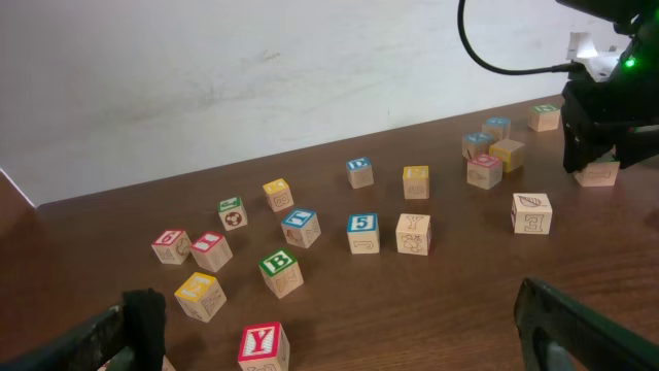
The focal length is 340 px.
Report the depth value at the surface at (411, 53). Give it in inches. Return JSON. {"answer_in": 21.9}
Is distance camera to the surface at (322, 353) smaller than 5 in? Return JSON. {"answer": false}
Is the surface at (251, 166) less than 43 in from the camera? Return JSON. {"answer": true}
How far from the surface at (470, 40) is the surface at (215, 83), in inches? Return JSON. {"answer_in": 16.9}
